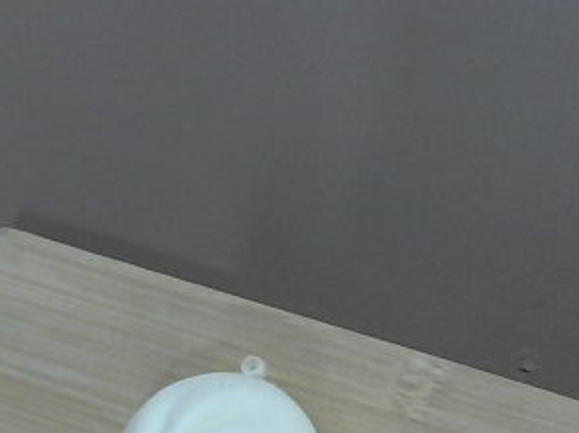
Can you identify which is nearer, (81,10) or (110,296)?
(110,296)

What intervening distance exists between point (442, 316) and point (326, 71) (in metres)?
0.09

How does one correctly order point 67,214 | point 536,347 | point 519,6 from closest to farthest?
point 536,347
point 519,6
point 67,214

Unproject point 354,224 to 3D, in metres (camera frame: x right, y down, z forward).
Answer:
(0.021, 0.002, 0.289)

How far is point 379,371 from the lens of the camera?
26.2cm

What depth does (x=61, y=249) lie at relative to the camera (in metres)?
0.29

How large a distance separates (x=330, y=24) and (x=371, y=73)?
2.2 centimetres

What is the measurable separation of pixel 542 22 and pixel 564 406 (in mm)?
121

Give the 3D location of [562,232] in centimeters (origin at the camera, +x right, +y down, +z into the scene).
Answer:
(8.4, 0.4, 27.3)

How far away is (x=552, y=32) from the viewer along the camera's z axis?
0.28 meters

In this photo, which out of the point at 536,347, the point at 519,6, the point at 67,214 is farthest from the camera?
the point at 67,214

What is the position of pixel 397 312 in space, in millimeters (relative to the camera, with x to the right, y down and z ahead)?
(33, 30, 281)

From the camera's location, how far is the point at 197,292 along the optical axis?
28.1cm

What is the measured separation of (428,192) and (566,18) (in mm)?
70

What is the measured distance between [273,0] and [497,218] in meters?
0.10

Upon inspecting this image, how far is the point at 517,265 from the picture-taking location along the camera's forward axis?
0.27m

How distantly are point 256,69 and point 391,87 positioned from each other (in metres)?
0.04

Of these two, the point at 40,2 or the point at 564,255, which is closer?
the point at 564,255

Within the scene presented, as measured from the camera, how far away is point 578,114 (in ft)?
0.91

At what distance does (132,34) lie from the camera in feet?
1.05

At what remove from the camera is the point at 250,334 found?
27.4 cm

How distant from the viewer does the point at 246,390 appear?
0.25 metres

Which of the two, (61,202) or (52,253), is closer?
(52,253)
